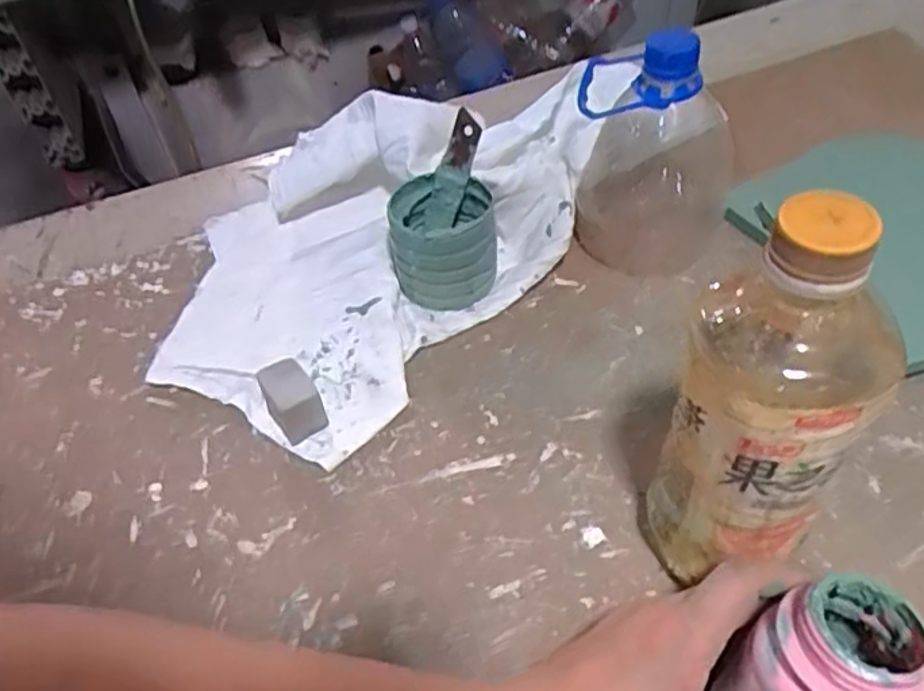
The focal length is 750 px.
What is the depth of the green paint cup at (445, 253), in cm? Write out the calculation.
Opposite edges: (434, 173), (434, 311)
Actual span: about 8.7 cm
Span in pixels = 311 - 173 = 138 px
Distance = focal length * actual span / span in pixels = 750 * 8.7 / 138 = 47.3 cm
